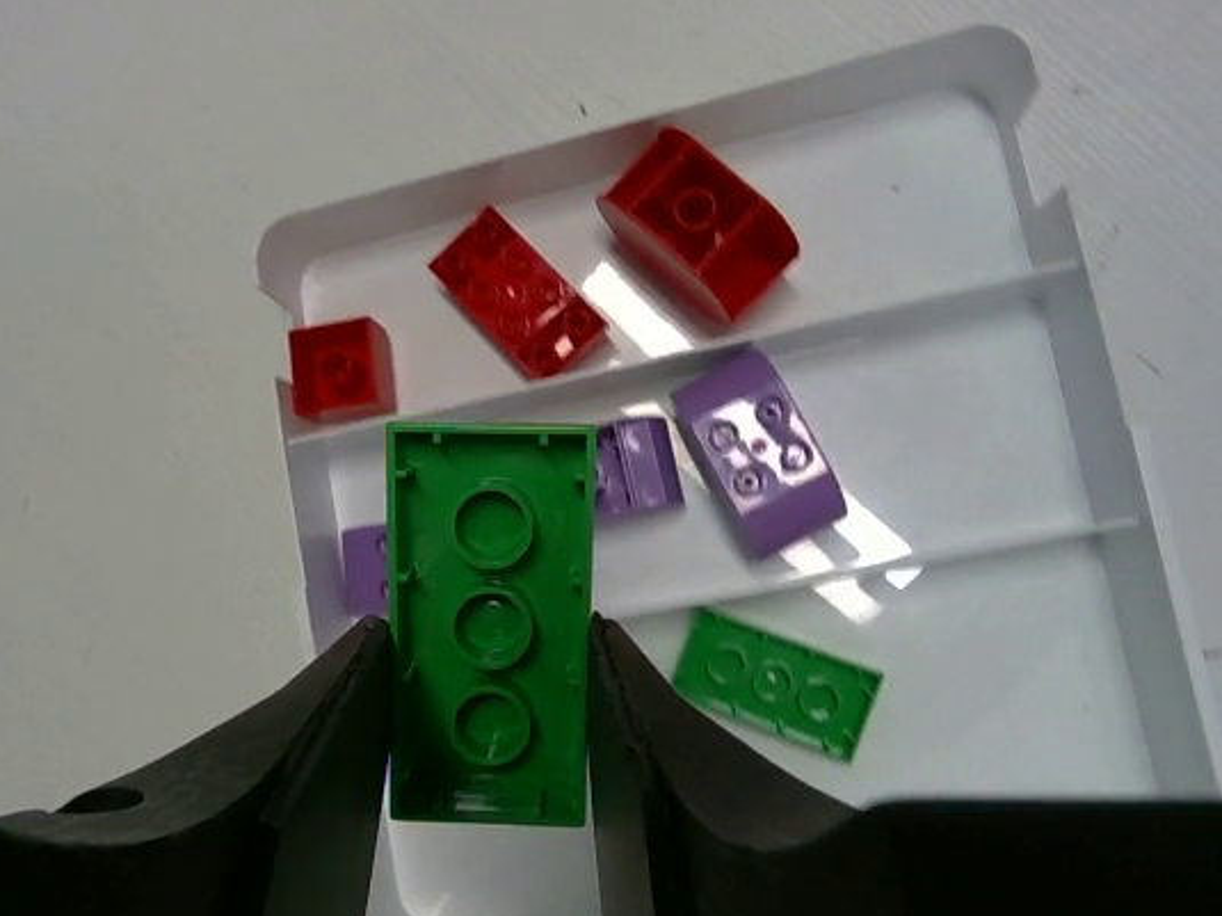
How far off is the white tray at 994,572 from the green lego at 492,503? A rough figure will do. 226 millimeters
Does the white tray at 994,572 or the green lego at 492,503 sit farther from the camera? The more distant is the white tray.
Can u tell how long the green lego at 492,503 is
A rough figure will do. Around 62 millimeters, longest side.
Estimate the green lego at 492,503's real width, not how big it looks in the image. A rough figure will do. About 30 millimeters.
